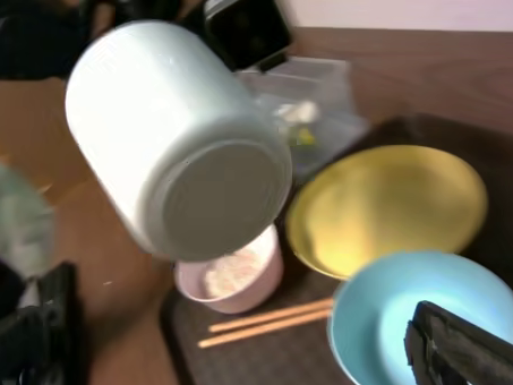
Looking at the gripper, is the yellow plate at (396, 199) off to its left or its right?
right

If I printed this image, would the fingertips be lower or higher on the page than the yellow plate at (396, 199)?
lower

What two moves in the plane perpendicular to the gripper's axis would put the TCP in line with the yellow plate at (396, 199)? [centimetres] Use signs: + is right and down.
18.7, 9.0

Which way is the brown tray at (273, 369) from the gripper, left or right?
right

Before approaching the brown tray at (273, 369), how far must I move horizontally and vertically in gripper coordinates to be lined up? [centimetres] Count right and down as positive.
4.6, 20.1

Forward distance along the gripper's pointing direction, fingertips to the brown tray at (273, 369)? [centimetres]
16.4

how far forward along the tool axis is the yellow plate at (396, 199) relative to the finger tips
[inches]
11.3

